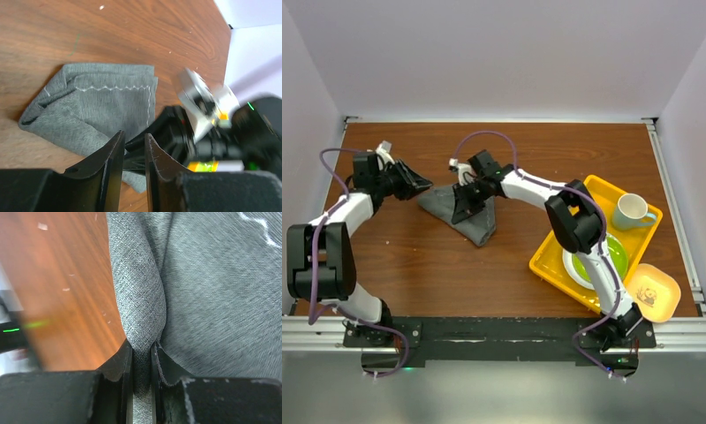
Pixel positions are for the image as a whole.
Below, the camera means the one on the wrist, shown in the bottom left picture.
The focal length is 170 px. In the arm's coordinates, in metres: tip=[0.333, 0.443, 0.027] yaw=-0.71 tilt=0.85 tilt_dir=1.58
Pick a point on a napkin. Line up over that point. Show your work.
Napkin: at (139, 300)
Spot straight below the gripper: (151, 337)
Offset right in the image ≈ 0.014 m (measured in the arm's xy plane; from this camera angle, the point appears left of the landing spot)
Offset up in the image ≈ 0.039 m
Image right, in the arm's axes = (cos(yaw), sin(yaw)) = (cos(-0.71), sin(-0.71)) = (0.758, -0.652)
Image up, in the arm's axes = (-sin(yaw), cos(yaw)) = (0.652, 0.758)
Move = offset right × image right + offset up × image up = 0.014 × (0.758, -0.652) + 0.039 × (0.652, 0.758) = (0.036, 0.020) m
Goal = tip + move = (0.333, 0.443) + (0.036, 0.020) = (0.369, 0.463) m
Length of the move = √(0.036² + 0.020²) = 0.041 m
Already lined up (within 0.02 m)? 0.041 ≥ 0.02, so no
